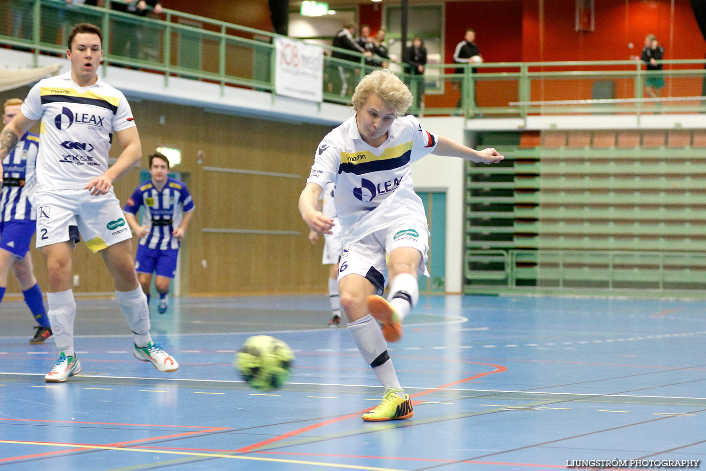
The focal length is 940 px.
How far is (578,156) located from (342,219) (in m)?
21.0

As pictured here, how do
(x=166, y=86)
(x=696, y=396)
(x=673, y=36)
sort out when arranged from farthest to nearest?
(x=673, y=36)
(x=166, y=86)
(x=696, y=396)

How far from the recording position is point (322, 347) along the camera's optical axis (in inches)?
367

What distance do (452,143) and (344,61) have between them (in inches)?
699

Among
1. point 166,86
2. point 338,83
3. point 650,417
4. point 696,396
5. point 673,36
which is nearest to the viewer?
point 650,417

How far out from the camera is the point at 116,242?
21.5 feet

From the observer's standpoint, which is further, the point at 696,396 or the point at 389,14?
the point at 389,14

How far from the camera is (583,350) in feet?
30.5

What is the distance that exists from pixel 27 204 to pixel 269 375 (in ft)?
15.2

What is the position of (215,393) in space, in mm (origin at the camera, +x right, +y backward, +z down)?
(-852, -5820, 984)

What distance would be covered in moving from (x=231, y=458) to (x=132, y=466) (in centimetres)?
40

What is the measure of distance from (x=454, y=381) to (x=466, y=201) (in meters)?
20.0

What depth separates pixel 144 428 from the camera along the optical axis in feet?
14.9

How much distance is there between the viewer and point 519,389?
6188mm

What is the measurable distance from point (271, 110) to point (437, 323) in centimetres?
1005

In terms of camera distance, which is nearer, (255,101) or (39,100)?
(39,100)

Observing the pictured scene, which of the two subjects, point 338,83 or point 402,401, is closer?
point 402,401

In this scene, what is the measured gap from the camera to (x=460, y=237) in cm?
2627

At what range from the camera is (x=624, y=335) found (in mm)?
11508

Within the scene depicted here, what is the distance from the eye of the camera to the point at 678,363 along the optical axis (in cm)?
805

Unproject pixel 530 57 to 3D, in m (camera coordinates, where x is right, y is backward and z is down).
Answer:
(5.38, -28.45, -5.41)

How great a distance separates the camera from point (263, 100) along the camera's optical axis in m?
21.8

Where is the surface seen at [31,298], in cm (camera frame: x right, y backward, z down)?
(-326, -949, 64)
